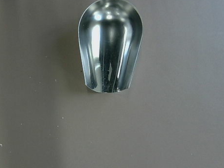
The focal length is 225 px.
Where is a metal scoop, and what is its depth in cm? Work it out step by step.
Location: (110, 50)
Opposite edges: (79, 21), (141, 21)
Apparent span = 141 − 79 = 62 px
Physical span ≈ 9.2 cm
Depth = focal length × physical span ÷ apparent span = 225 × 9.2 ÷ 62 = 33.4 cm
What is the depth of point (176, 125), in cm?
36.6
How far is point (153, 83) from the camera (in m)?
0.369
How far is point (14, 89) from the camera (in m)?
0.377
